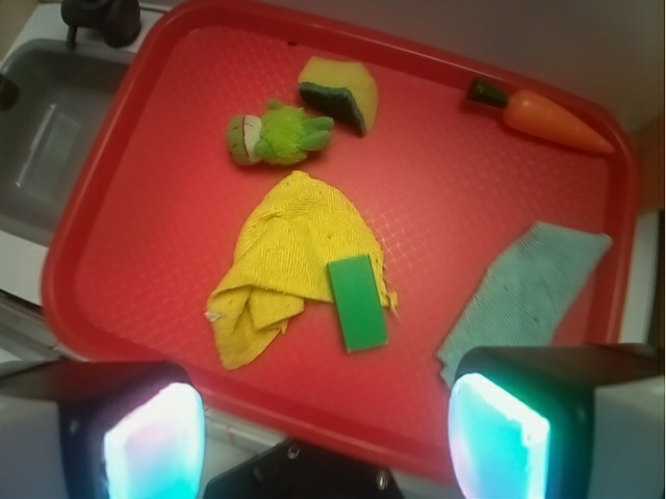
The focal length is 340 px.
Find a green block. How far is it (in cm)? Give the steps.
Position in the image: (357, 301)
Endpoints: (347, 259), (368, 348)
Span in pixels = √((368 - 347)² + (348 - 259)²) = 91 px
Actual span ≈ 6.0 cm
Distance from the camera = focal length × actual span / span in pixels = 340 × 6.0 / 91 = 22.4 cm
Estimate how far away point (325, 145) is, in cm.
24.1
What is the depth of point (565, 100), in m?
0.251
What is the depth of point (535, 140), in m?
0.259
